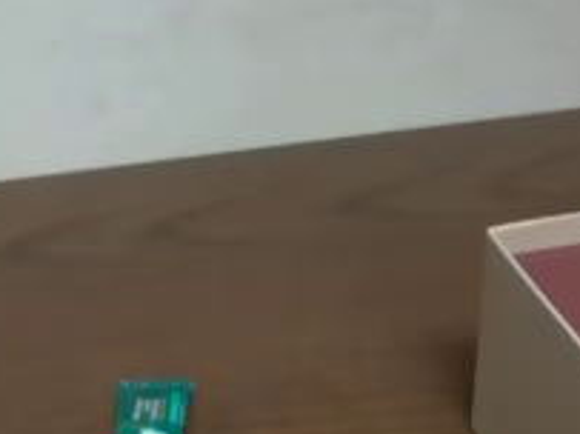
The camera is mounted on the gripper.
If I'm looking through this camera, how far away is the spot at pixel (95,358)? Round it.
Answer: 43cm
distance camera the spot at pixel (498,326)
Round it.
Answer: 33cm
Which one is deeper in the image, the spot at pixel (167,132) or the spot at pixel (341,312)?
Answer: the spot at pixel (167,132)
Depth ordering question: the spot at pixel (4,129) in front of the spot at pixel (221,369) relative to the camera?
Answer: no
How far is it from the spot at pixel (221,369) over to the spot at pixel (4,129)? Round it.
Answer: 26cm
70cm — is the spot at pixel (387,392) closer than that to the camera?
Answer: yes
